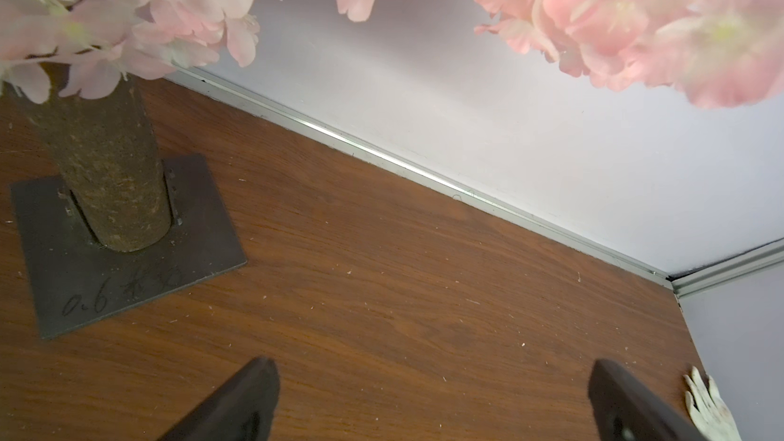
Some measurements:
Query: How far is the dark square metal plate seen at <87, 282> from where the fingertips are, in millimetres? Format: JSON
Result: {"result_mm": 337}
